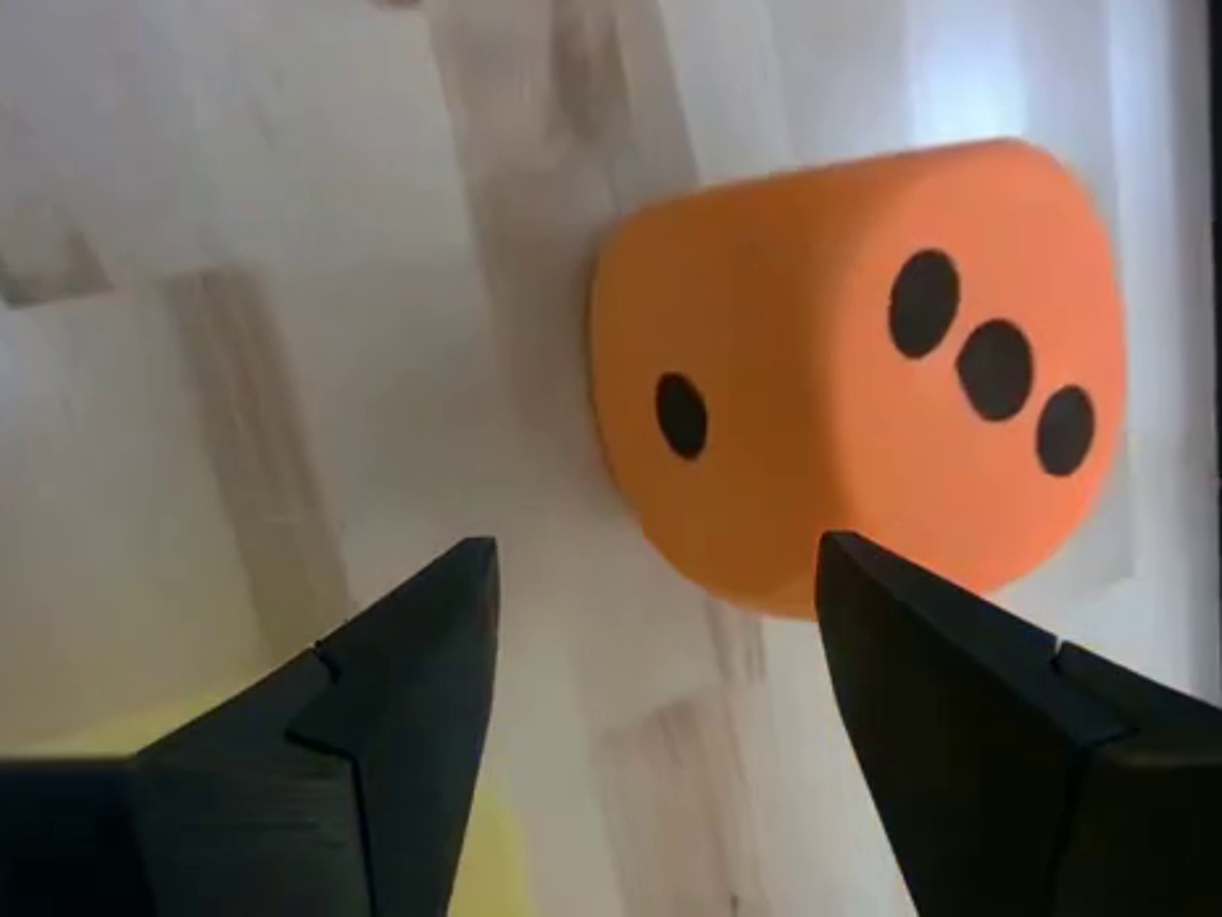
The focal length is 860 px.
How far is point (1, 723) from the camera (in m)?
0.157
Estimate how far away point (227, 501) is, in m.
0.170
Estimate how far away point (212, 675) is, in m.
0.172
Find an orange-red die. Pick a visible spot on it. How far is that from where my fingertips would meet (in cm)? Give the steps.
Where the fingertips would meet: at (680, 583), depth ≈ 10.9 cm
Orange-red die: at (854, 314), depth ≈ 13.4 cm
Ahead = object depth - fingertip depth = 13.4 - 10.9 = 2.5 cm
Right of the fingertips ≈ 3.0 cm
Down from the fingertips ≈ -3.8 cm
Straight-line distance = √(ahead² + right² + down²) = √(2.5² + 3.0² + (-3.8)²) = 5.4 cm
